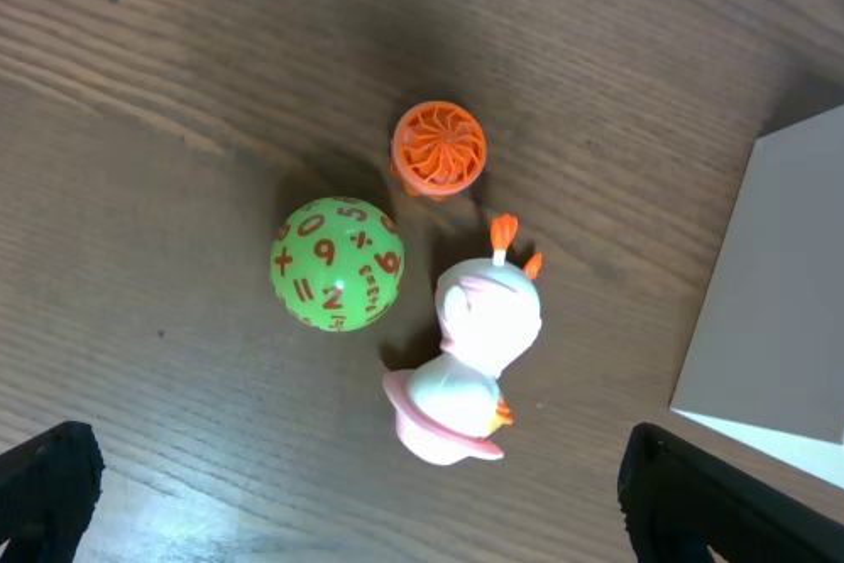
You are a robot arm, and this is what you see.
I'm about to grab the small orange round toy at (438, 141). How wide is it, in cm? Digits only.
5.3
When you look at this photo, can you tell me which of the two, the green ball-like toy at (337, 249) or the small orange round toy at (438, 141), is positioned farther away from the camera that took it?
small orange round toy
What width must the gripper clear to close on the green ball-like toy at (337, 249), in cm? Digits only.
6.1
